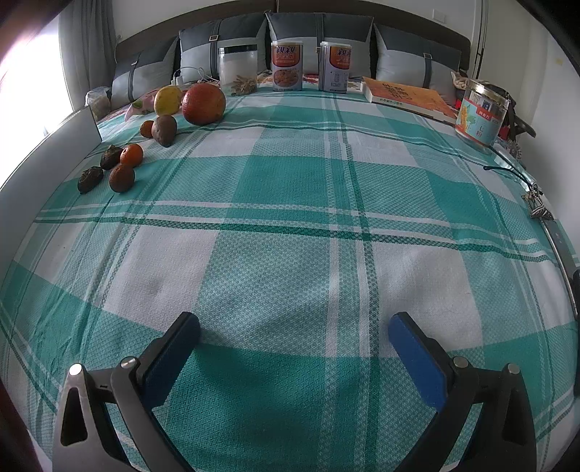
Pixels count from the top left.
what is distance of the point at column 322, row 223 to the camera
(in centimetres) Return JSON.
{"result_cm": 14.9}
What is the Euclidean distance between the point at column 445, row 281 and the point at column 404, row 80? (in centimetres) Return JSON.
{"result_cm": 127.9}
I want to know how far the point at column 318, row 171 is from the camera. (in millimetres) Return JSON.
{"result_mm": 188}
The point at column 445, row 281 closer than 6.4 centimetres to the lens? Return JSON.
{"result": false}
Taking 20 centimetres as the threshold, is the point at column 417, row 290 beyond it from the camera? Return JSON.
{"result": false}
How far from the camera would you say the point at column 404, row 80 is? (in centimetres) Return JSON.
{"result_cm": 83.4}
